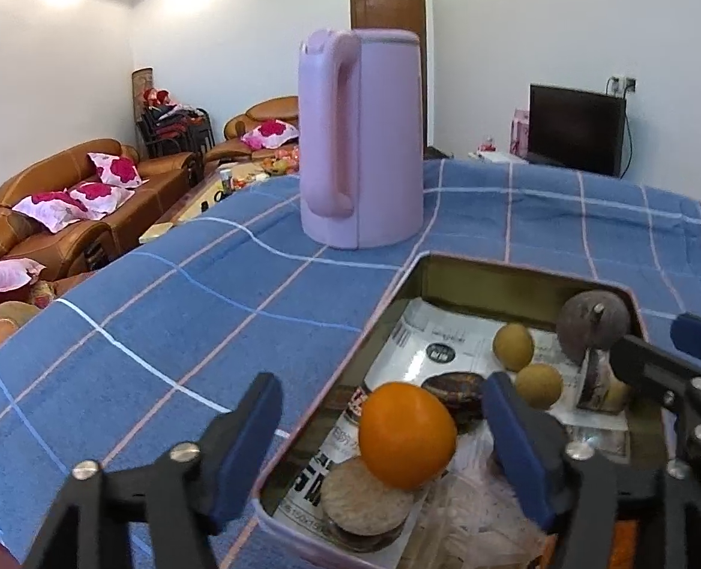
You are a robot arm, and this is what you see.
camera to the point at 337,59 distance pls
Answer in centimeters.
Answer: 24.0 cm
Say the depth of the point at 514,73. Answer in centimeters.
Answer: 213.5 cm
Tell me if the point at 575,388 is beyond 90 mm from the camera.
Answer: yep
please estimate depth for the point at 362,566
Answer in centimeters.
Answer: 8.1 cm
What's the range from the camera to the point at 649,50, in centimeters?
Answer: 94.0 cm
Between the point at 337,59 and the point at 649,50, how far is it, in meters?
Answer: 1.697 m
